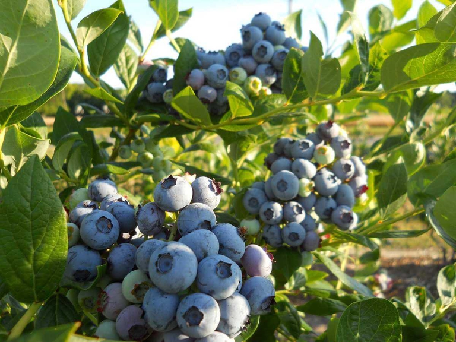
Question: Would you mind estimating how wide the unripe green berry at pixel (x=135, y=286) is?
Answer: 1.2 centimetres

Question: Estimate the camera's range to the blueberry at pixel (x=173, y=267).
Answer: 21.9 centimetres

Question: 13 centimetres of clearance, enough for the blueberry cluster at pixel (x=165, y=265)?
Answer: yes

